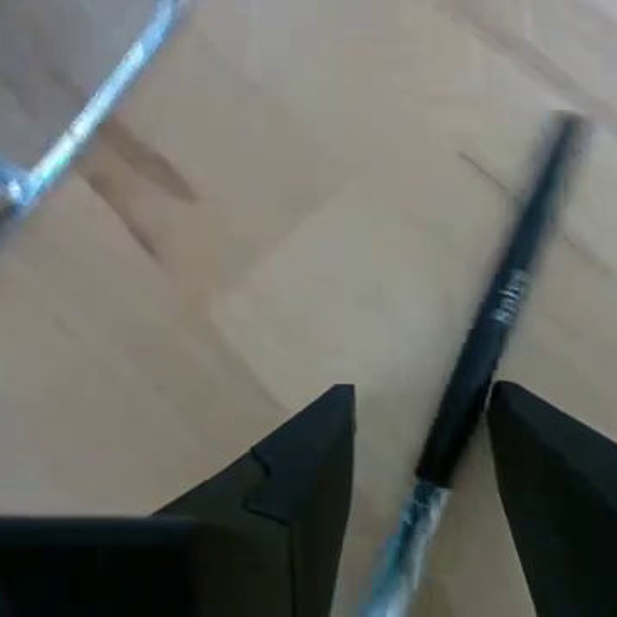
Do we move right or left to line up with the black-handled brush at <492, 335>?
=> Right.
Report the depth value at the black-handled brush at <492, 335>. A rough figure will do.
=> Approx. 114mm.
Find the gripper-frame vertical offset from the pointing axis to the black-handled brush at <492, 335>. A rough figure will do.
=> 12mm up.
